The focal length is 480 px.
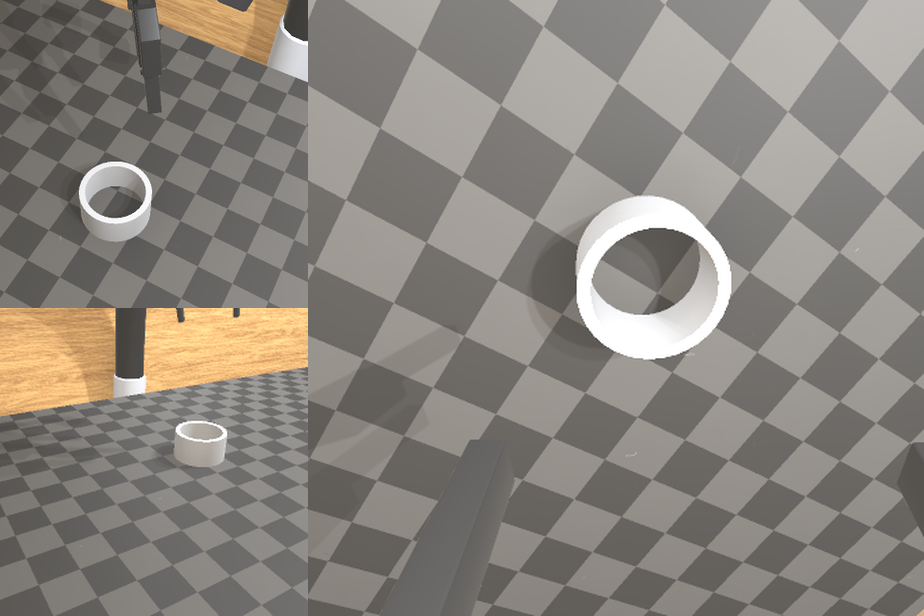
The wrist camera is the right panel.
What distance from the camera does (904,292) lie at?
0.350 metres

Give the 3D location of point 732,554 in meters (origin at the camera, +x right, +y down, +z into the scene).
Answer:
(0.113, 0.237, 0.454)

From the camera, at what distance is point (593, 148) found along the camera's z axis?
0.293 meters

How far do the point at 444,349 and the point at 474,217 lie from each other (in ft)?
0.312

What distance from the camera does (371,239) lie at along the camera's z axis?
306mm

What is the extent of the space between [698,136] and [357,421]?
0.303m

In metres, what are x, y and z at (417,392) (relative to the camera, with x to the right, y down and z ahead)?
(-0.138, 0.060, 0.353)

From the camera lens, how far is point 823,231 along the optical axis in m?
0.325

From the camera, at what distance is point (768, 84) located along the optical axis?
28.4 cm

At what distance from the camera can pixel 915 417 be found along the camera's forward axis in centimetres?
40.3

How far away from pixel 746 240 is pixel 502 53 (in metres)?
0.184

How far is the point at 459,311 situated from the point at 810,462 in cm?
31.7

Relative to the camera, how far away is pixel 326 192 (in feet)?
0.963

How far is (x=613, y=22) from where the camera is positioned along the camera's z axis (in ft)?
0.873

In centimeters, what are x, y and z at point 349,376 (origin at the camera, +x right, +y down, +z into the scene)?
(-17.8, 4.6, 34.3)

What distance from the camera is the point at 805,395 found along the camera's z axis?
38.3cm
